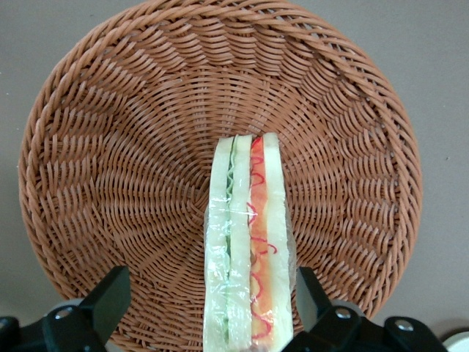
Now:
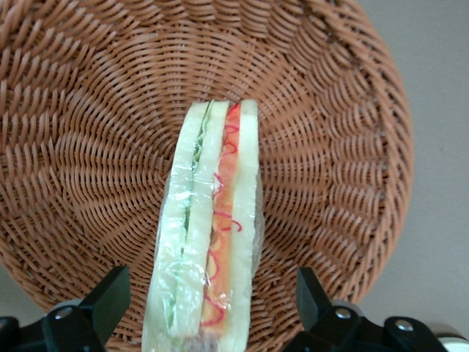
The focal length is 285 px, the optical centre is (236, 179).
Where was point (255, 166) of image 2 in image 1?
[282, 194]
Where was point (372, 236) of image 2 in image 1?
[390, 245]
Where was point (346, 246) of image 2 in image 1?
[367, 254]
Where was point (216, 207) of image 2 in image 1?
[252, 234]
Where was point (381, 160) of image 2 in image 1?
[392, 177]
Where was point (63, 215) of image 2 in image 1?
[105, 245]
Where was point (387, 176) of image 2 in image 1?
[399, 191]
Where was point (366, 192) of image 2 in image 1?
[381, 206]
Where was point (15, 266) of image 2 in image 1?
[71, 295]
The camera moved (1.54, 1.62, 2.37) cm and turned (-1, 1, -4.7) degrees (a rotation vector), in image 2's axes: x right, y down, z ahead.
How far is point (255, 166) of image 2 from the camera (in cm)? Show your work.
Same point in image 1: (282, 194)
Lens distortion: small
Without the rotation = (282, 194) rotated by (1, -1, 4.7) degrees = (276, 192)
Shift in y = 192 - 166 = 26 px
Pixels from centre = 192 - 179 = 13 px
Depth = (focal length * move down - pixels from centre * move ahead) / shift = (285 * 1.62 - 13 * 2.37) / 26 = (461.7 - 30.81) / 26 = 430.89 / 26 = 16.6 cm
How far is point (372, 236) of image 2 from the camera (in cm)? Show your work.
Same point in image 1: (390, 245)
Lens distortion: small
Without the rotation = (390, 245) rotated by (1, -1, 4.7) degrees = (377, 251)
Shift in y = 251 - 236 = 15 px
Pixels from centre = 251 - 179 = 72 px
Depth = (focal length * move down - pixels from centre * move ahead) / shift = (285 * 1.62 - 72 * 2.37) / 15 = (461.7 - 170.64) / 15 = 291.06 / 15 = 19.4 cm
